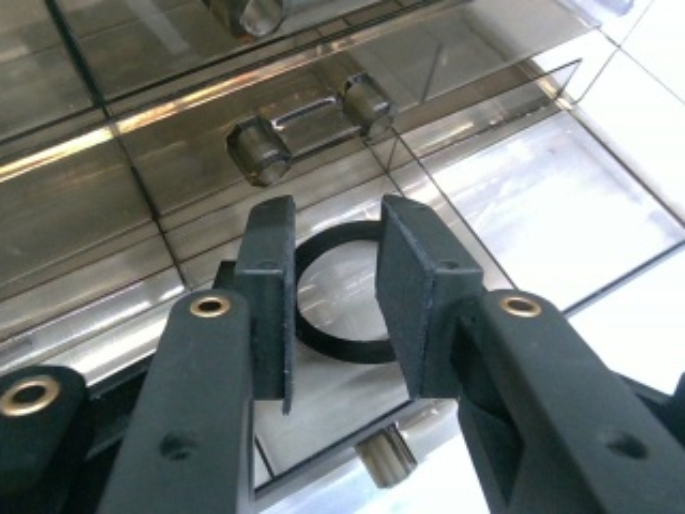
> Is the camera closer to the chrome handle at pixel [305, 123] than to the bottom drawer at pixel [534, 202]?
yes
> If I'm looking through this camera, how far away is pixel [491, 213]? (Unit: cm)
Roughly 15.5 cm from the viewpoint.
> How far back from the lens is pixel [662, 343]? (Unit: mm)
Estimated at 140 mm.
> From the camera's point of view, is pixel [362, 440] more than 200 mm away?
no
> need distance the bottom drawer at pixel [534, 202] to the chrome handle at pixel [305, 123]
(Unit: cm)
9.3 cm or so.
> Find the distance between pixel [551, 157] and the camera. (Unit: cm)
Estimated at 16.8 cm.
